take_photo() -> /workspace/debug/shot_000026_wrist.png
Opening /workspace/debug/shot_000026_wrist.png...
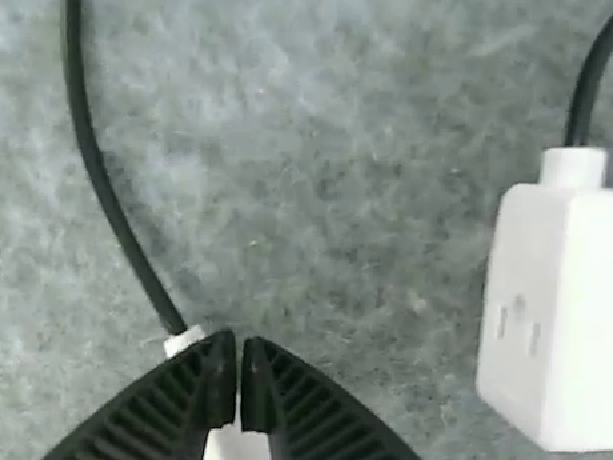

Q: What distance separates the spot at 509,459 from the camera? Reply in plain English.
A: In this image, the depth of the spot at 509,459 is roughly 14.4 centimeters.
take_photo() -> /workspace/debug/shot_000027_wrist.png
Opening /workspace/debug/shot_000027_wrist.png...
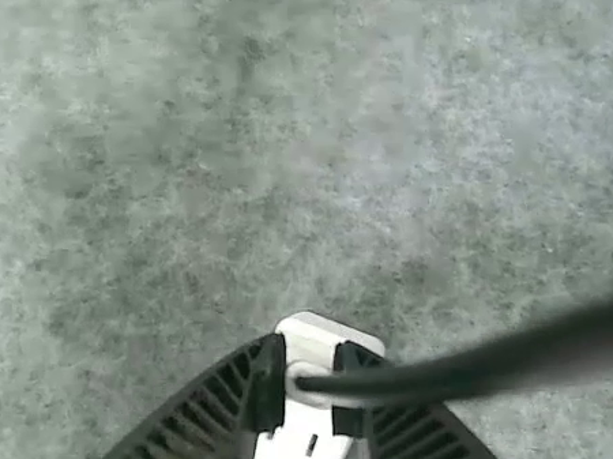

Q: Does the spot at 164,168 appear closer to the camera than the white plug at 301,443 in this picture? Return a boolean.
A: False
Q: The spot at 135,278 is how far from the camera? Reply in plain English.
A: From where the picture was taken, the spot at 135,278 is about 20.3 centimeters away.
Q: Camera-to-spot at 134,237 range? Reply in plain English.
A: Relative to the camera, the spot at 134,237 sits at a depth of 20.4 centimeters.
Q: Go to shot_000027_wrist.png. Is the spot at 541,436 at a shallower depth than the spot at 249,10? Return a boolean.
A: True
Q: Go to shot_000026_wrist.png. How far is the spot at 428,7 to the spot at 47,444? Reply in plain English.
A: Taking depth into account, the spot at 428,7 and the spot at 47,444 are 12.8 centimeters apart.
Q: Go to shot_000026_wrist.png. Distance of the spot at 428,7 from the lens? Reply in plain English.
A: The estimated depth of the spot at 428,7 from the camera is 13.0 centimeters.
